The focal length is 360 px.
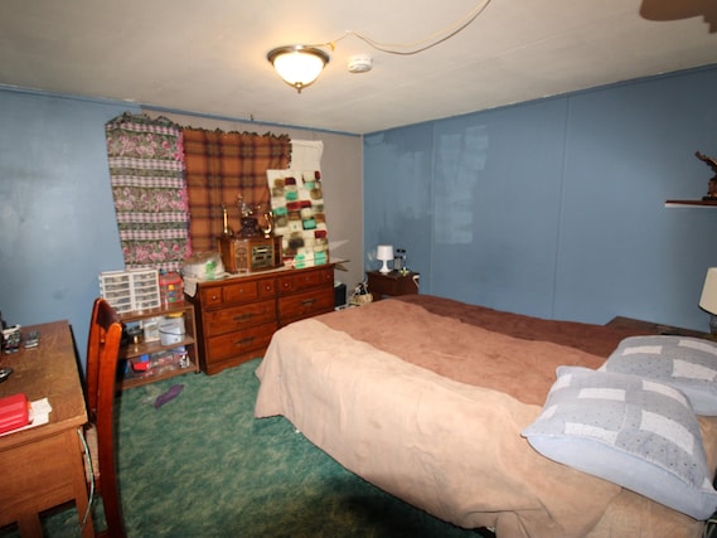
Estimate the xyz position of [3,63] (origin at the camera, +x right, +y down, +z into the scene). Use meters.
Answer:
(-2.23, -1.29, 2.17)

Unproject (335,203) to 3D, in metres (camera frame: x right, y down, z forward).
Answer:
(-0.32, -0.90, 4.93)

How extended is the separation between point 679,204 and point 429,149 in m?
2.42

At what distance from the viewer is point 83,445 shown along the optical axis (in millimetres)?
1378

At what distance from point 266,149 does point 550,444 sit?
3.80 meters

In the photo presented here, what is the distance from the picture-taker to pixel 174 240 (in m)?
3.48

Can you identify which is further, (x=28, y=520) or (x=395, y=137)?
(x=395, y=137)

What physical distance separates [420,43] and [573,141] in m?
2.01

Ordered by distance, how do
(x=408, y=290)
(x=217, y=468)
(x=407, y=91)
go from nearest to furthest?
1. (x=217, y=468)
2. (x=407, y=91)
3. (x=408, y=290)

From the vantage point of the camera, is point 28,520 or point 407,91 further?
point 407,91

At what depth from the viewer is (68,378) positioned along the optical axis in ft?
5.15

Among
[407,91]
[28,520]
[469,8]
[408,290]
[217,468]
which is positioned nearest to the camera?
[28,520]

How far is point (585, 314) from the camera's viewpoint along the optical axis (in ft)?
11.3

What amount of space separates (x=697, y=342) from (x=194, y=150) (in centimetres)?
401

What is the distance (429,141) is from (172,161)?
9.37 feet

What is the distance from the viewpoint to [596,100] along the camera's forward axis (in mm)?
3162

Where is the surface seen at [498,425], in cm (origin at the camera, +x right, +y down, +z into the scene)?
(56, 63, 149)

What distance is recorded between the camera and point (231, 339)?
341 centimetres

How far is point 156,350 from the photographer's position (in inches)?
125

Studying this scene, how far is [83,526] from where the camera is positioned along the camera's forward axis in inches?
50.5

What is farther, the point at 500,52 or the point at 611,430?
the point at 500,52

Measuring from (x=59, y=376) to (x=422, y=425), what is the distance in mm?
1670

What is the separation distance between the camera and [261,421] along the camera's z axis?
8.52ft
